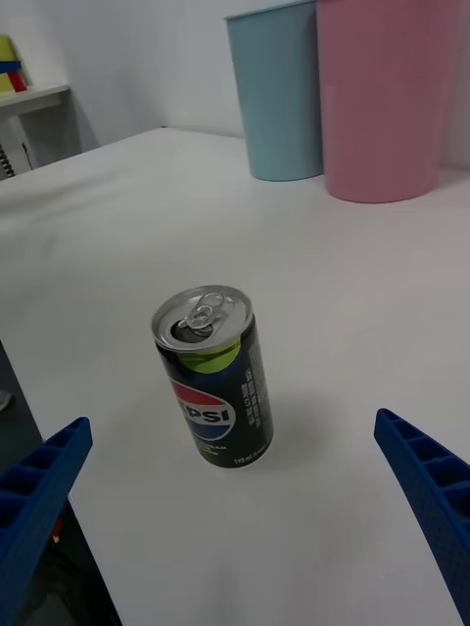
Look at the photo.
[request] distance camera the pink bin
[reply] about 41.7 cm
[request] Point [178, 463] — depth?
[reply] about 24.2 cm
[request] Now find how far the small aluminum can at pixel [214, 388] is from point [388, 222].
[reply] about 35.4 cm
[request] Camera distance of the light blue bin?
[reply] about 52.6 cm
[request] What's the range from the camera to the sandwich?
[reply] sandwich not found
